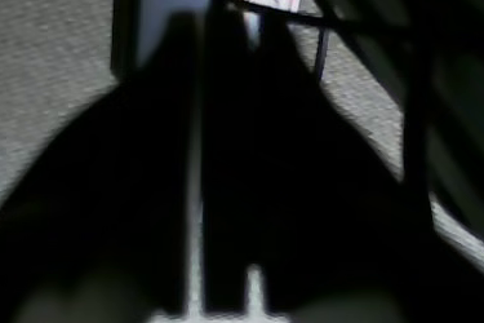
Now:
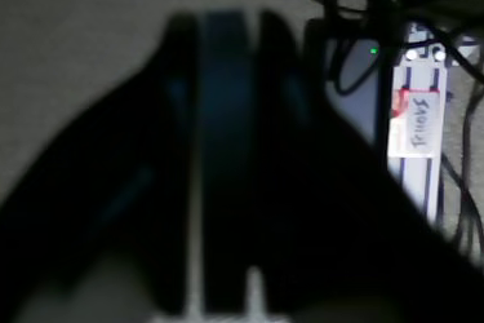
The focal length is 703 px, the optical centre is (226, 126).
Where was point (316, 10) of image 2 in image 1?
out of view
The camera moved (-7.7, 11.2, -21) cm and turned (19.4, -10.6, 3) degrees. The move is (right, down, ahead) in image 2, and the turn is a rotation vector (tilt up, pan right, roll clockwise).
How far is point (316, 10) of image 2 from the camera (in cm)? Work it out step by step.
In image 1: out of view, so can't triangulate
Estimated depth: about 82.7 cm
